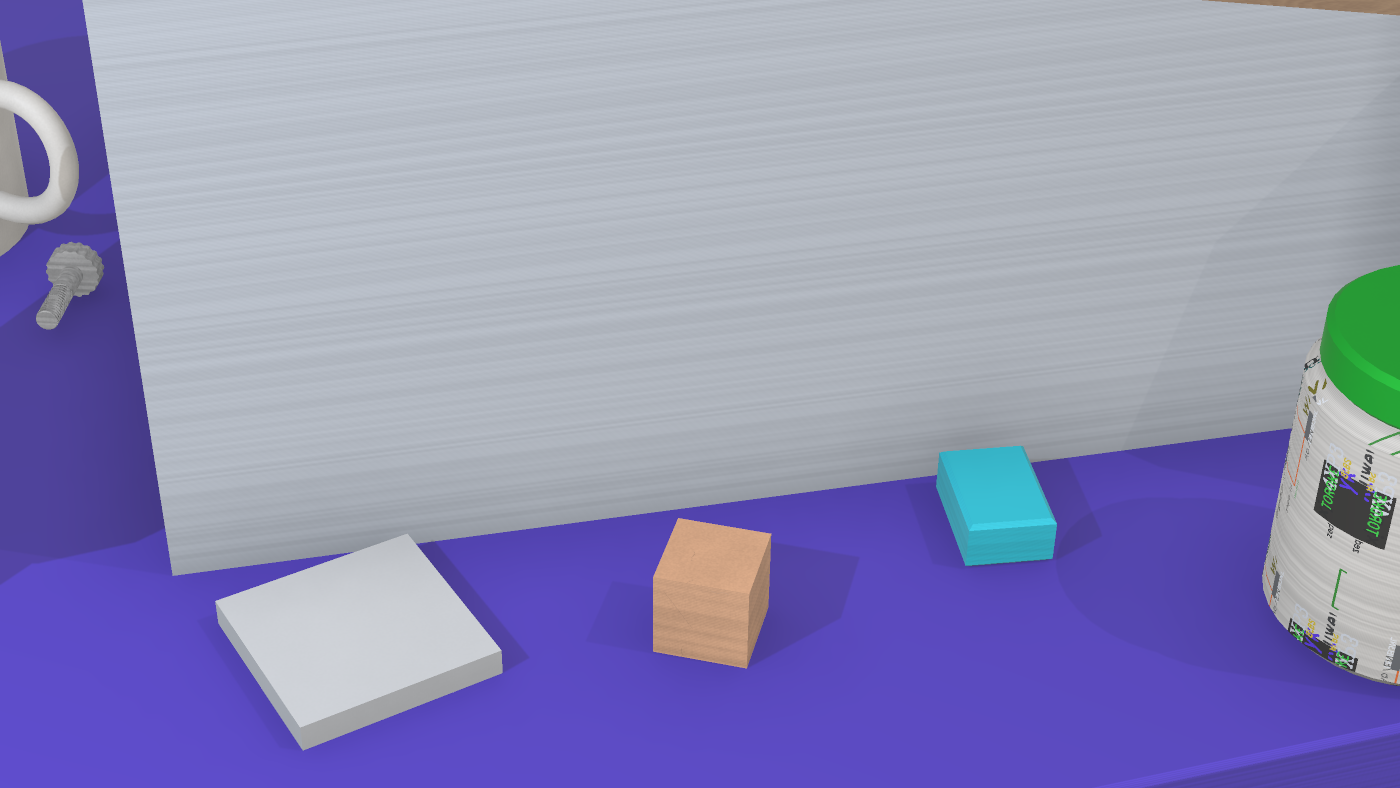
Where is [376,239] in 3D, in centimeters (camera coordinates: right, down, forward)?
(-9.1, -4.4, 63.9)

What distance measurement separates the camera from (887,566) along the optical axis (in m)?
0.697

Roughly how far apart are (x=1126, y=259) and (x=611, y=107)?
17.7 centimetres

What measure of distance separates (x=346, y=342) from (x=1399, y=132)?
328 millimetres

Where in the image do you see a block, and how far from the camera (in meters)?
[995, 506], 0.696 meters

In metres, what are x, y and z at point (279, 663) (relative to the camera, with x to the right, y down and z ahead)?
(-0.120, 0.077, 0.645)

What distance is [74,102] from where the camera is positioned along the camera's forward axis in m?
0.937

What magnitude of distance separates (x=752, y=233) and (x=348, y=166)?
121 mm

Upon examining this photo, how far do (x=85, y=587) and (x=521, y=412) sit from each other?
0.142 meters

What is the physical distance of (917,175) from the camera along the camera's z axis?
668mm

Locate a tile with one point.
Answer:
[357, 640]

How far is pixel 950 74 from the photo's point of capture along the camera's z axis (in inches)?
25.62

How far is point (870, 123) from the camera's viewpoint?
65.4 cm

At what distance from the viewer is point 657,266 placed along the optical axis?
66.5 centimetres

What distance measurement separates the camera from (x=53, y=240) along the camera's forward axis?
33.36 inches

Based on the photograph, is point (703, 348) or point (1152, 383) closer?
point (703, 348)

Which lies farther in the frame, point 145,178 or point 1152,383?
point 1152,383

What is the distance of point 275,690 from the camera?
635mm
